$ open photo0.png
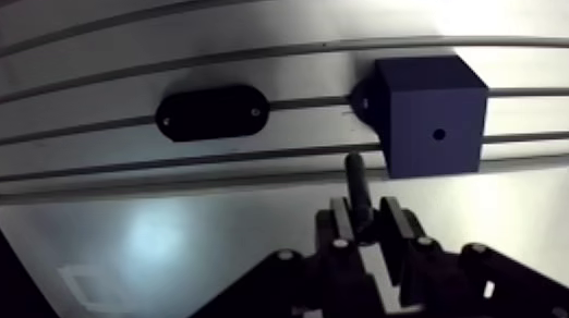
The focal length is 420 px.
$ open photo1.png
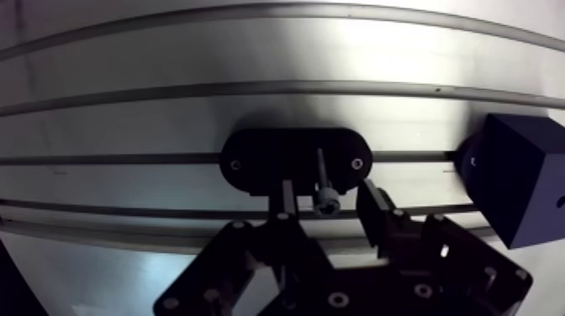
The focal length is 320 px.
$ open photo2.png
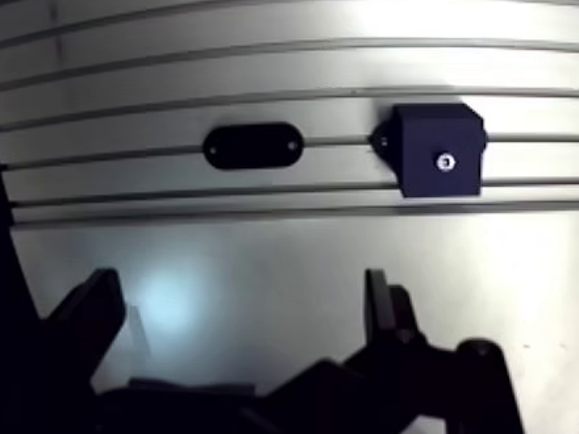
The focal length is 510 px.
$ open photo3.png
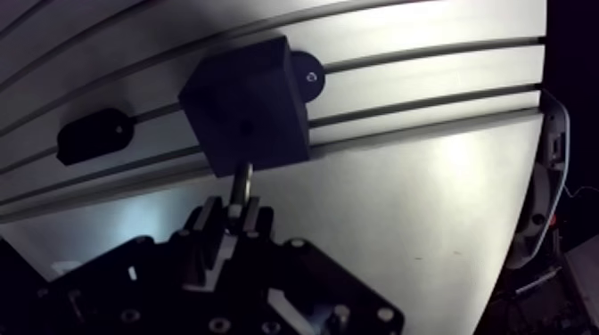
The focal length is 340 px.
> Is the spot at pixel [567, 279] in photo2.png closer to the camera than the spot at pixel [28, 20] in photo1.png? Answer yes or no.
No.
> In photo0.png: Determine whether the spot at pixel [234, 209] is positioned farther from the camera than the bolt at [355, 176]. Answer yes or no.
Yes.
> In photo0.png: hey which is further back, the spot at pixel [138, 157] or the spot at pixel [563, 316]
The spot at pixel [138, 157].
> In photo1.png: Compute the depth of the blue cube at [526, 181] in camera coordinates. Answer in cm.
15.6 cm.
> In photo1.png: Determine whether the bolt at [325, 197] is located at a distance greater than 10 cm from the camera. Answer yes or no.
Yes.
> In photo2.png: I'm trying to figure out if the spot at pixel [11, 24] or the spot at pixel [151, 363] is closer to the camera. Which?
The spot at pixel [11, 24].
